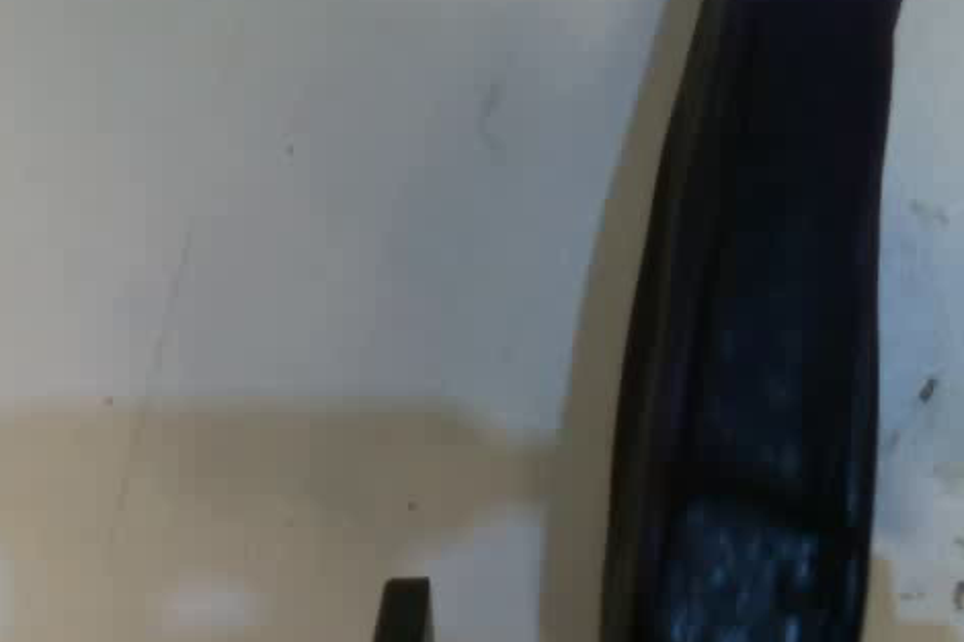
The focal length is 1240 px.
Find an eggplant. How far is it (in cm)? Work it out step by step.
Location: (749, 390)
Edge pixels: (628, 346), (875, 366)
Span in pixels = sqrt((875 - 628)^2 + (366 - 346)^2) = 248 px
Actual span: about 4.0 cm
Depth = focal length * actual span / span in pixels = 1240 * 4.0 / 248 = 20.0 cm
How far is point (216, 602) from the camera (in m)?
0.228
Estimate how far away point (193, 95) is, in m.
0.226
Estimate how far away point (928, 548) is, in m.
0.224
